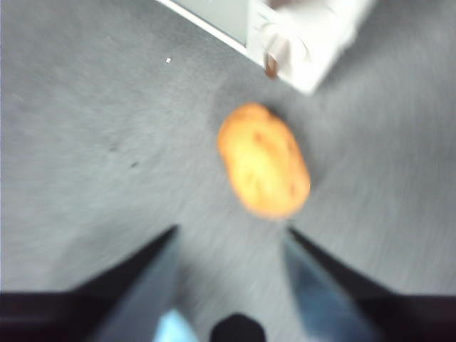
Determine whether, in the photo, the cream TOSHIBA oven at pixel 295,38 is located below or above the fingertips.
In the photo, the cream TOSHIBA oven at pixel 295,38 is above the fingertips.
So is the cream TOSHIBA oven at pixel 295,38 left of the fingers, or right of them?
Easy: right.
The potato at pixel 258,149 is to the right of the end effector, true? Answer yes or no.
Yes
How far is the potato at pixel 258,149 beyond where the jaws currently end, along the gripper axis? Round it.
12 centimeters.
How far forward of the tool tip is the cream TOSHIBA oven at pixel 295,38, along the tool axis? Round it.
About 11 centimeters.
